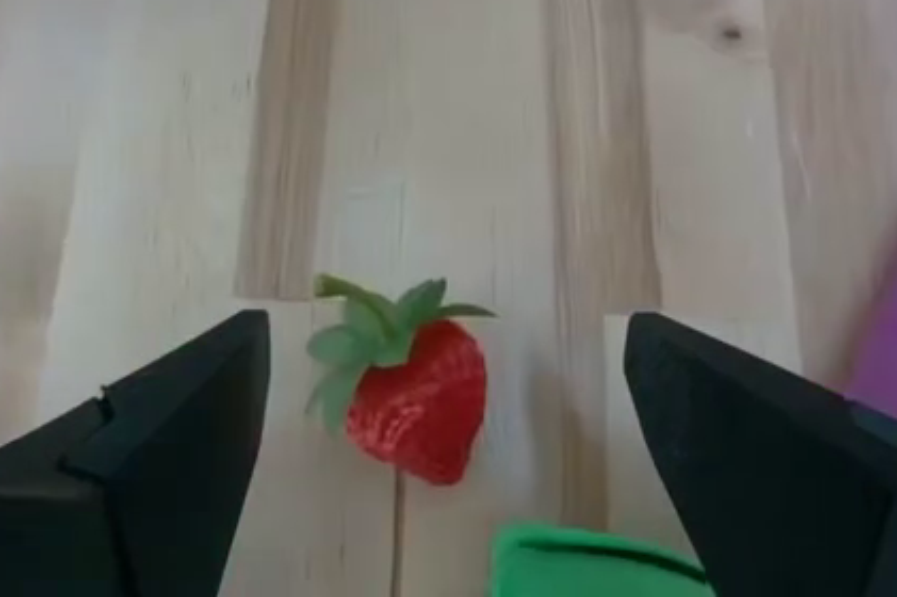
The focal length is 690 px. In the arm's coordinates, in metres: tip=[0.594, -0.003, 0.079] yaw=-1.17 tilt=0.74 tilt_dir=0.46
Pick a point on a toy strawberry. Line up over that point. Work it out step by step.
Toy strawberry: pixel (418, 399)
Where the gripper would land: (447, 370)
Gap right in the picture ≈ -0.007 m
Gap up in the picture ≈ -0.006 m
Picture right, in the arm's axes = (cos(yaw), sin(yaw)) = (cos(-1.17), sin(-1.17)) = (0.390, -0.921)
Picture up, in the arm's axes = (-sin(yaw), cos(yaw)) = (0.921, 0.390)
Move = gap right × picture right + gap up × picture up = -0.007 × (0.390, -0.921) + (-0.006) × (0.921, 0.390) = (-0.008, 0.004) m
New position = tip + move = (0.594, -0.003) + (-0.008, 0.004) = (0.586, 0.001) m
Distance to move = √((-0.008)² + 0.004²) = 0.009 m
Lined up before the move (within 0.02 m)? 0.009 < 0.02, so yes
